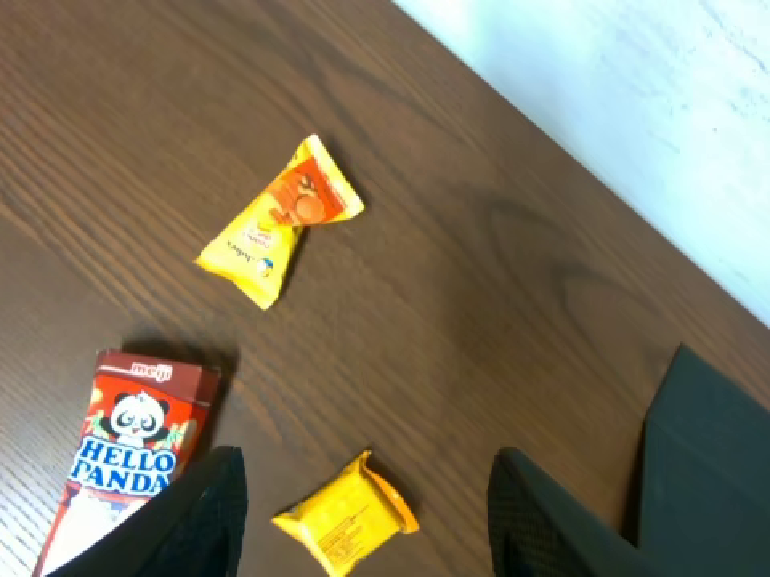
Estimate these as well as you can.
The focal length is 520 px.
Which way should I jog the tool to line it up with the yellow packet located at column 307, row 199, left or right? left
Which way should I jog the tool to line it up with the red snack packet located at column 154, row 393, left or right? left
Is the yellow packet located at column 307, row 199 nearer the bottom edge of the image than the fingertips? no
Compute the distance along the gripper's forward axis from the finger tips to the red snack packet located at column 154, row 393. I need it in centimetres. roughly 18.4 cm
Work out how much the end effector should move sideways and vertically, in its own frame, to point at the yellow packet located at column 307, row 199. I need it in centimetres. 4.1 cm to the left / 3.5 cm down
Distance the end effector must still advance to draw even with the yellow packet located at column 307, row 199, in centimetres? roughly 29.5 cm
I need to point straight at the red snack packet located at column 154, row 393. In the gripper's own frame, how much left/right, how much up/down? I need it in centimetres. 12.6 cm to the left / 12.3 cm down
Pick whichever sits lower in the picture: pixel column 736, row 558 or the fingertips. pixel column 736, row 558
